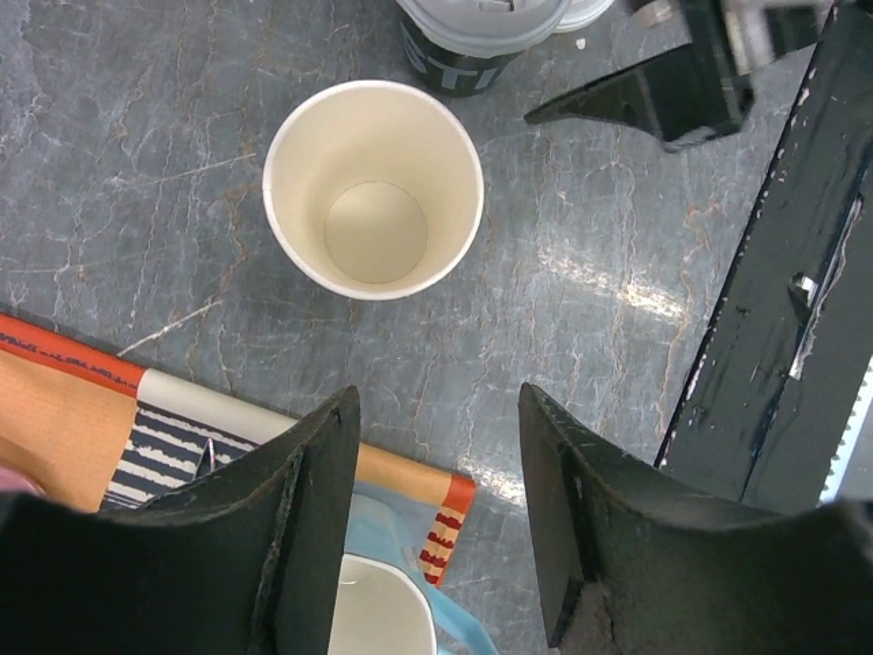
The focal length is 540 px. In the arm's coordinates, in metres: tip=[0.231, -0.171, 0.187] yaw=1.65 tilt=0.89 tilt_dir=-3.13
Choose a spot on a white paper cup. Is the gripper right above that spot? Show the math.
White paper cup: pixel (374, 190)
Spot straight below the gripper: (417, 363)
Offset right in the picture ≈ -0.025 m
Offset up in the picture ≈ 0.103 m
Picture right, in the arm's axes = (cos(yaw), sin(yaw)) = (cos(1.65), sin(1.65)) = (-0.079, 0.997)
Picture up, in the arm's axes = (-sin(yaw), cos(yaw)) = (-0.997, -0.079)
Move = offset right * picture right + offset up * picture up = -0.025 * (-0.079, 0.997) + 0.103 * (-0.997, -0.079) = (-0.101, -0.033) m
New position = tip + move = (0.231, -0.171) + (-0.101, -0.033) = (0.130, -0.204) m
Length of the move = sqrt((-0.101)^2 + (-0.033)^2) = 0.106 m
Lined up (within 0.02 m)? 0.106 >= 0.02, so no
